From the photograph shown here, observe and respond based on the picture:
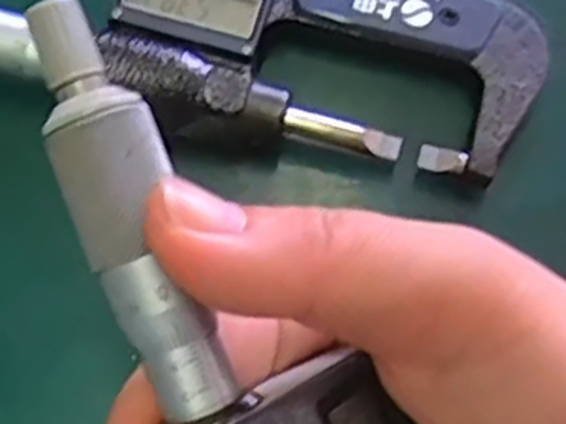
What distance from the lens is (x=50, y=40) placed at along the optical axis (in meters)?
0.153

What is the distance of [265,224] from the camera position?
5.70 inches

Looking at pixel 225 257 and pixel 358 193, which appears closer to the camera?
pixel 225 257

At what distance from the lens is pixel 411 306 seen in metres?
0.146

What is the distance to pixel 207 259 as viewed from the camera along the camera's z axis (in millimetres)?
140

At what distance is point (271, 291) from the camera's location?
14.3 cm

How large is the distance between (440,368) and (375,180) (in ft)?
0.339

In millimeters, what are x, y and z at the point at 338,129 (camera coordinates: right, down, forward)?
(14, -21, 238)

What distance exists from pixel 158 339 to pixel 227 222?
0.079 feet

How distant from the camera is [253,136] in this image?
237mm

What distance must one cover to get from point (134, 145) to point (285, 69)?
0.112m

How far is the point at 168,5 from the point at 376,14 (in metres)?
0.054

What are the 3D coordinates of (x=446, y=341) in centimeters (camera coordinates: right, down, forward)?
(2.6, 2.0, 14.9)

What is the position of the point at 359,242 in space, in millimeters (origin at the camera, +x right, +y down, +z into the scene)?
(12, 5, 146)

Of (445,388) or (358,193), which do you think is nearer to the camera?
(445,388)

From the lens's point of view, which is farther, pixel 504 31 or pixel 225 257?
pixel 504 31

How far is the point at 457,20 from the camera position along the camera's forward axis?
0.247m

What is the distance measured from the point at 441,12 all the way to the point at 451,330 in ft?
0.404

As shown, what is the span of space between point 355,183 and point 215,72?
48mm

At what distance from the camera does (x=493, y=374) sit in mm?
149

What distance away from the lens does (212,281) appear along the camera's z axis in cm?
14.1
